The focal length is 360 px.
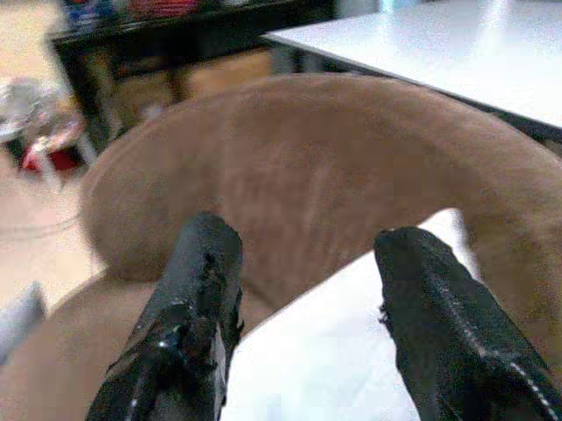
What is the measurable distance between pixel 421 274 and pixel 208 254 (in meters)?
0.045

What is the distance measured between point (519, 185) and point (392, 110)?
0.177 m

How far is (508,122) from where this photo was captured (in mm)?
416

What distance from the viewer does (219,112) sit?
622mm

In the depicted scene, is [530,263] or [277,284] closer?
[530,263]

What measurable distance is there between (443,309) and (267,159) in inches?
20.06

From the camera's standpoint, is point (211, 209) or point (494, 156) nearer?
point (494, 156)

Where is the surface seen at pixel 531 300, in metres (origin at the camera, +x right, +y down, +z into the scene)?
(0.192, 0.072, 0.271)

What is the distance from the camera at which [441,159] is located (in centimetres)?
38.1

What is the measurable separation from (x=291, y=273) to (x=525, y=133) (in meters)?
0.354

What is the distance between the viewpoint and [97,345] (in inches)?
23.08

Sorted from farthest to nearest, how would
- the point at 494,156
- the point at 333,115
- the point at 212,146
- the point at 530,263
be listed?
the point at 212,146, the point at 333,115, the point at 494,156, the point at 530,263

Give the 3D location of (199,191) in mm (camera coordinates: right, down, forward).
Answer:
(-145, -26, 638)

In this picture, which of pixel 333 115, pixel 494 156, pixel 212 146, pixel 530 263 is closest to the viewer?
pixel 530 263

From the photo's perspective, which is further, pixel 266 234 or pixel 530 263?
pixel 266 234

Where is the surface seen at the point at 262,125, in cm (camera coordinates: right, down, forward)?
(-2.9, -12.9, 57.4)

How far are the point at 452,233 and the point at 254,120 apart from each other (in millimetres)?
368

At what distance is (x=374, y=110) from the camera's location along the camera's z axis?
18.30 inches

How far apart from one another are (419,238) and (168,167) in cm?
60.3

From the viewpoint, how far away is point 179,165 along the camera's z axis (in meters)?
0.633

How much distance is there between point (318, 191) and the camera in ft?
1.633

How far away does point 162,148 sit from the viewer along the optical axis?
63.5cm

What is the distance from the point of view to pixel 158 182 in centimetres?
64.0
